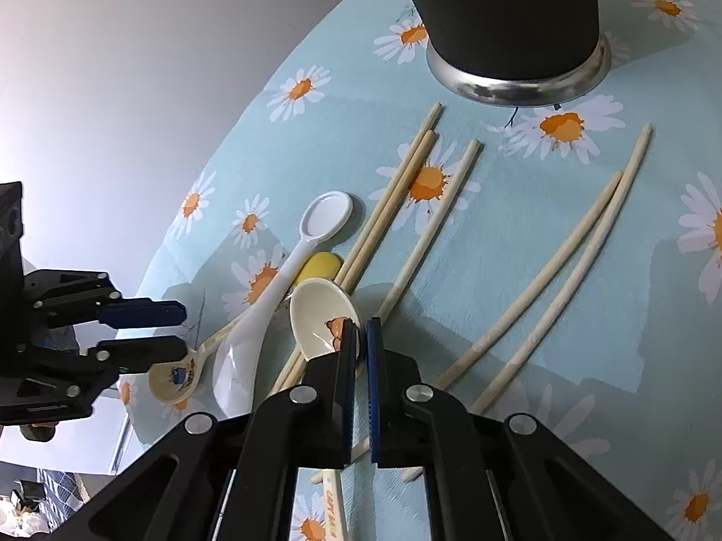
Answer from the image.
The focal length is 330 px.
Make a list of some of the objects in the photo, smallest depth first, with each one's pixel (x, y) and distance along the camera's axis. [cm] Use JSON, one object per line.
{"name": "wooden chopstick", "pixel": [407, 272], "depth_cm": 14.5}
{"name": "white plastic spoon", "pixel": [236, 360], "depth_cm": 14.8}
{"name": "wooden chopstick", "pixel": [351, 270], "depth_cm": 15.8}
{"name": "wooden chopstick", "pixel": [379, 228], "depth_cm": 16.0}

